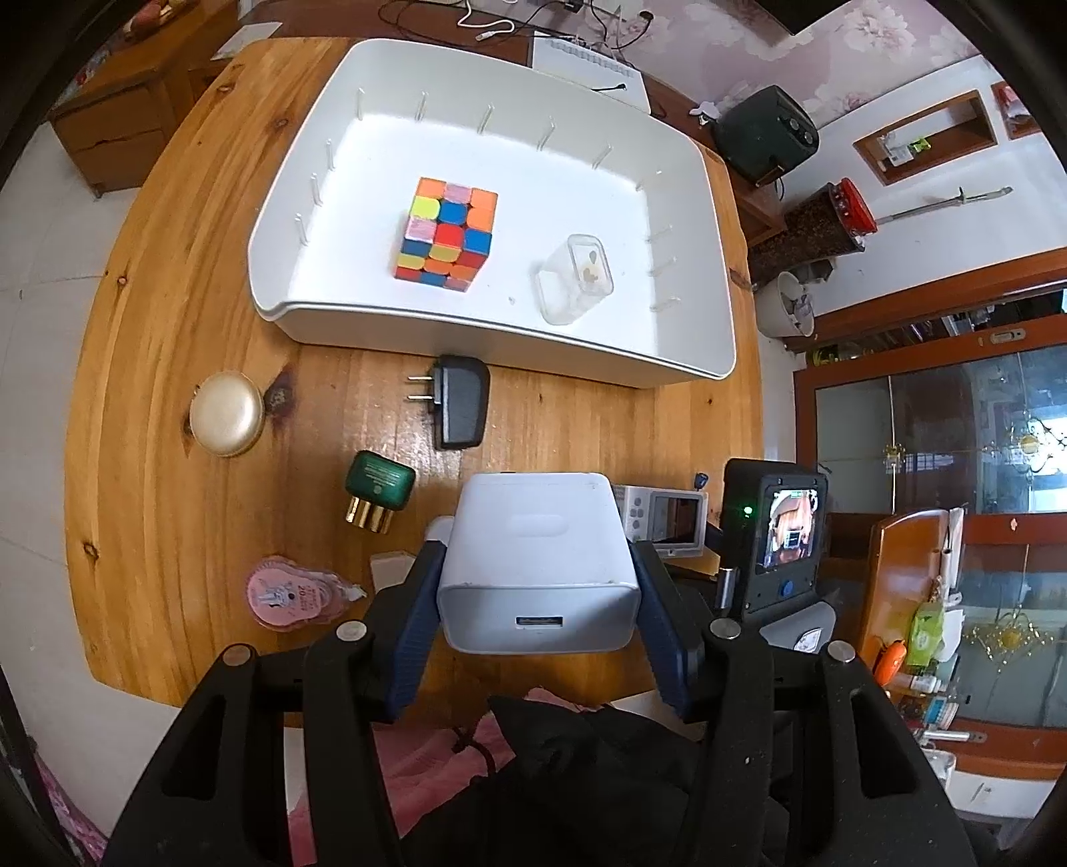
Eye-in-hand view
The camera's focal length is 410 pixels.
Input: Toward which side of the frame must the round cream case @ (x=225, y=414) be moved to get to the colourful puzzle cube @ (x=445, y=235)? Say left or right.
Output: right
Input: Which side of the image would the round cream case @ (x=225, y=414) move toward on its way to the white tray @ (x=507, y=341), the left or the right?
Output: right
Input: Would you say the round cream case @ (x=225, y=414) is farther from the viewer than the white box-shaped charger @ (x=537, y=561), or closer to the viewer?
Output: farther
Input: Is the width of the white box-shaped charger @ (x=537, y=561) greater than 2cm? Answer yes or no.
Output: yes
